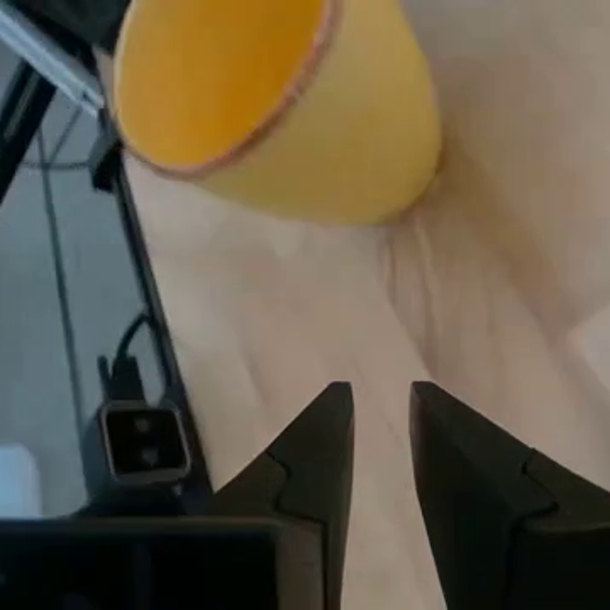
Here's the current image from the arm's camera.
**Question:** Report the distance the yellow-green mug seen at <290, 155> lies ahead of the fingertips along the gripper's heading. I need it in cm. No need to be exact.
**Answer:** ~7 cm

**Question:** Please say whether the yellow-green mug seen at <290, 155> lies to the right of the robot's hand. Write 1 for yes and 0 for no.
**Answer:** 0

